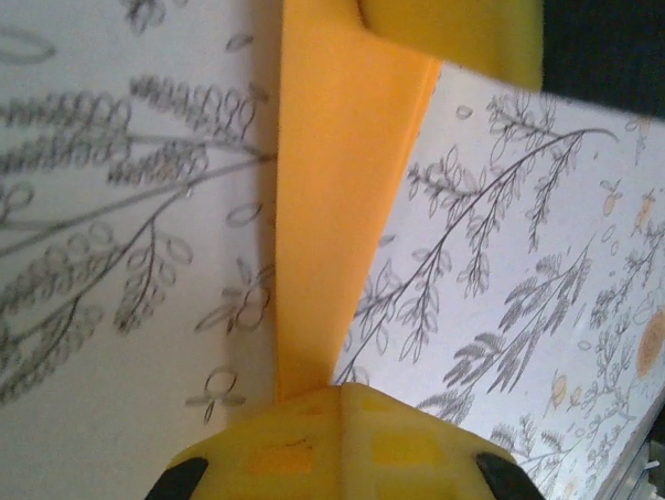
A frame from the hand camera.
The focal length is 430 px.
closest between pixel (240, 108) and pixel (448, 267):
pixel (240, 108)
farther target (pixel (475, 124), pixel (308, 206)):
pixel (475, 124)
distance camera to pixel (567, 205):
14 cm
